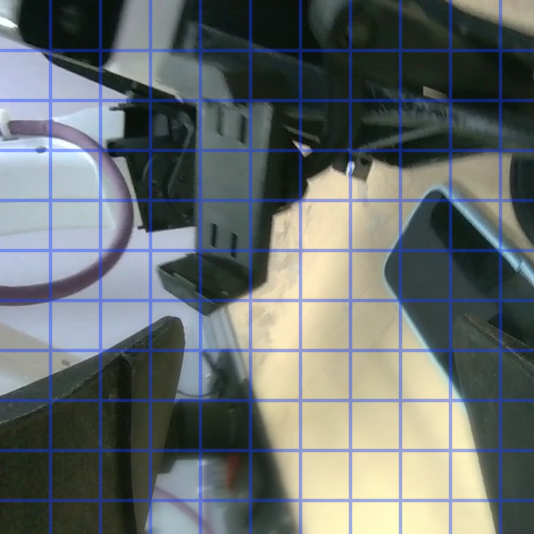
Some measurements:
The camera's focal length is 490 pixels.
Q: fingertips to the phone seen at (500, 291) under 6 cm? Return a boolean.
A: False
